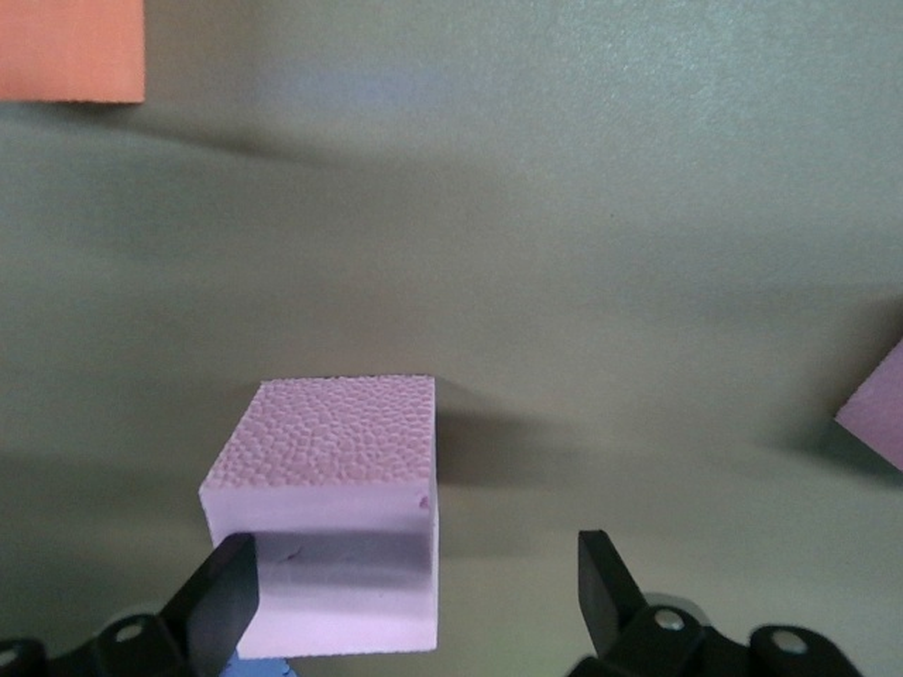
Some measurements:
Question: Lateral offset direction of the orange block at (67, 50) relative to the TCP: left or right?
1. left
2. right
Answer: 1

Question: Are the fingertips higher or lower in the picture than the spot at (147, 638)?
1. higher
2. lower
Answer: 1

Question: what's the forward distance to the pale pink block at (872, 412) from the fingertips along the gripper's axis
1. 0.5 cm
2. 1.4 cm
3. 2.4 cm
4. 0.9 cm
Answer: 3

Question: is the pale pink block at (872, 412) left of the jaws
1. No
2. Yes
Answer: 1

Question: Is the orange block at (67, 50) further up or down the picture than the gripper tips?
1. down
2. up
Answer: 2

